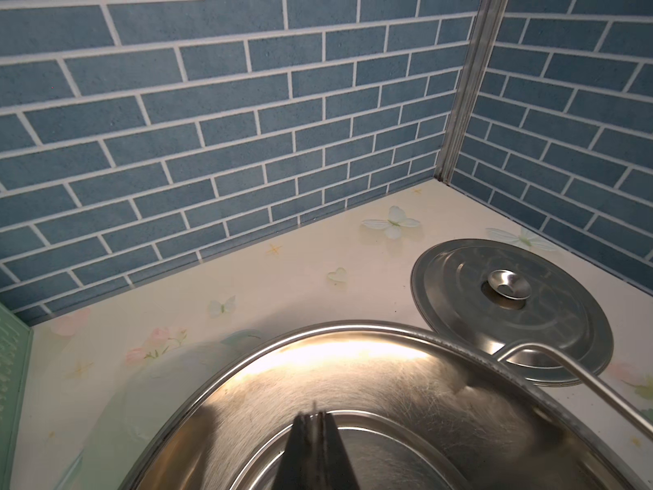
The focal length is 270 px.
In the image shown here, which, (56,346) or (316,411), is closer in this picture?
(316,411)

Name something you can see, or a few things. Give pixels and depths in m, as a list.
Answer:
- flat steel lid [546,322]: 0.387 m

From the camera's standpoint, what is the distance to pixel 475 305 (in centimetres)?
40.8

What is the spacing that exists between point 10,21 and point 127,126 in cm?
11.8

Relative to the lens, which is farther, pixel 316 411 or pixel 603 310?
pixel 603 310

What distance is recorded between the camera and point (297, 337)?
0.183 m

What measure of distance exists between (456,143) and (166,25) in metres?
0.607

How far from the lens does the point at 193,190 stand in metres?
0.443

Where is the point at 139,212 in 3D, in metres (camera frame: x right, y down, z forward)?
(-0.292, -0.047, 0.417)

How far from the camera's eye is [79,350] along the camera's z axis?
0.360 m

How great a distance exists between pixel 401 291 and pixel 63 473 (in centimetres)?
46.2

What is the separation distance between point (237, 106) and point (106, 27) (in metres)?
0.158

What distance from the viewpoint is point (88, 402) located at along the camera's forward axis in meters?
0.312

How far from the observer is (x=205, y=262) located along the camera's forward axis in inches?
19.15

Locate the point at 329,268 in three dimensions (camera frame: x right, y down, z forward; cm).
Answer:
(0.3, 4.1, 47.9)

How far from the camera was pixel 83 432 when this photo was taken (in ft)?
0.942

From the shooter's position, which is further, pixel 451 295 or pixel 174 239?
pixel 174 239

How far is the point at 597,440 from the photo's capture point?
139mm
